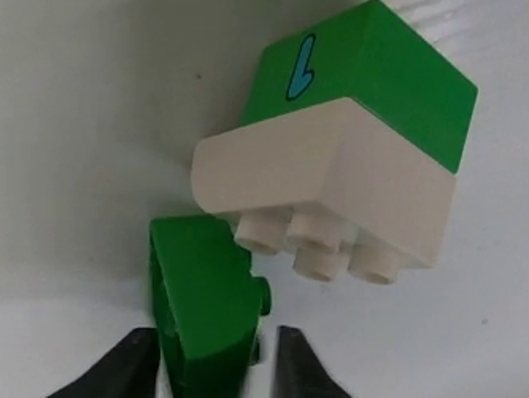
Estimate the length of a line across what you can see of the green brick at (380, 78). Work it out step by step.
Real span ≈ 4.3 cm
Edge pixels: (264, 52), (474, 99)
Span in the image = √((474 - 264)² + (99 - 52)²) = 215 px
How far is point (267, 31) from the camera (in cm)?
13.0
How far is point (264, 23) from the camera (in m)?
0.128
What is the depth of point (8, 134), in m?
0.130
